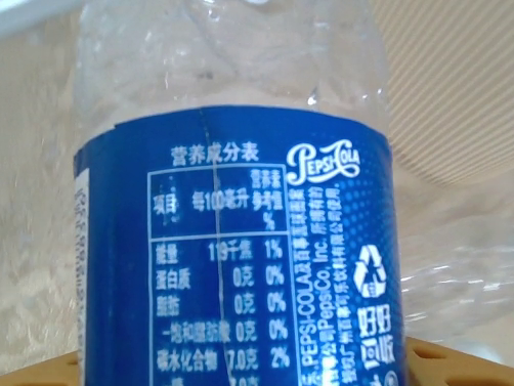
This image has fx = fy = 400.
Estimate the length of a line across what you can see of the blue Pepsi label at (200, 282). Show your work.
Real span ≈ 4.8 cm
Endpoints: (81, 286), (397, 278)
Span in pixels = √((397 - 81)² + (286 - 278)²) = 316 px
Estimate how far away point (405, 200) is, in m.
0.290
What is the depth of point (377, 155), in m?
0.063
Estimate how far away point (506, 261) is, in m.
0.290
